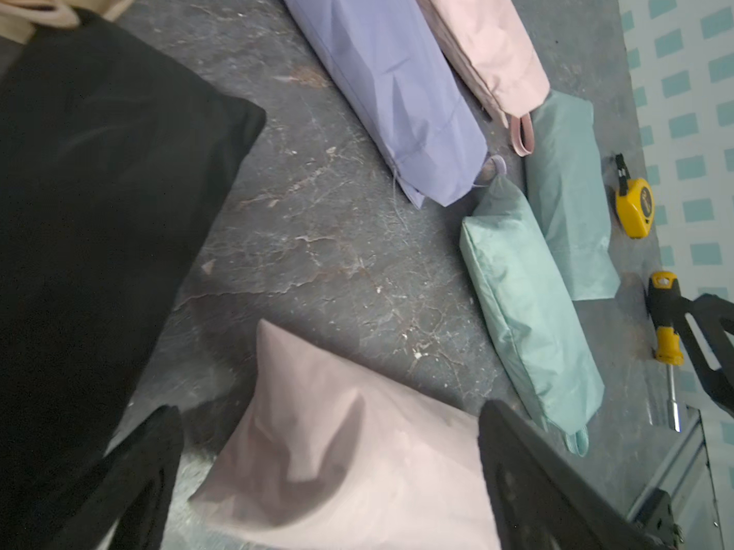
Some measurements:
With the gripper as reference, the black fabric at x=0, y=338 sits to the left.
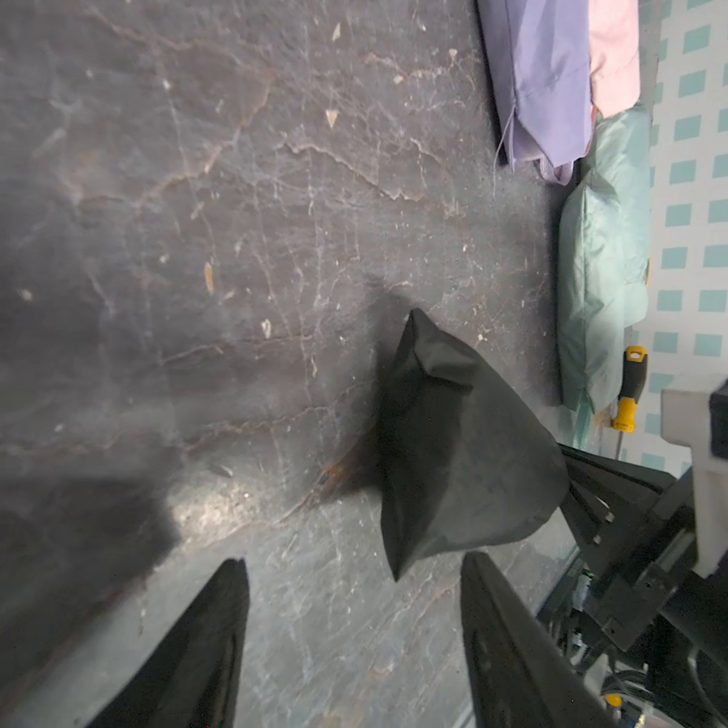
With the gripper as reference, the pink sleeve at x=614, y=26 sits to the right.
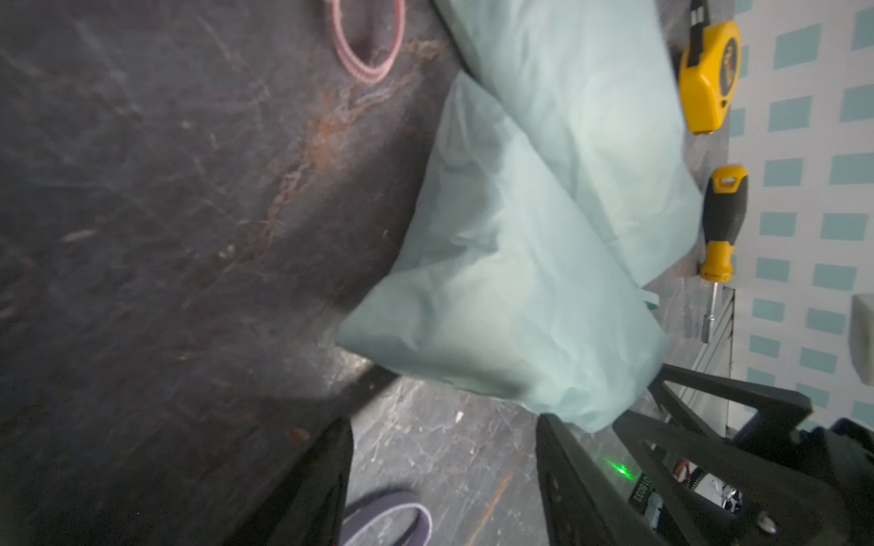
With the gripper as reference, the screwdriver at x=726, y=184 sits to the right.
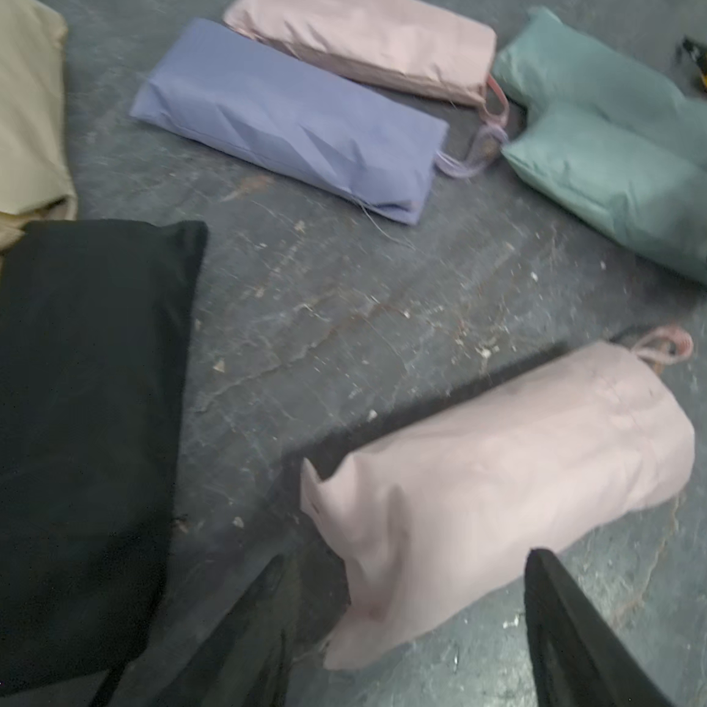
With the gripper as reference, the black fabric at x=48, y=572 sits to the left.
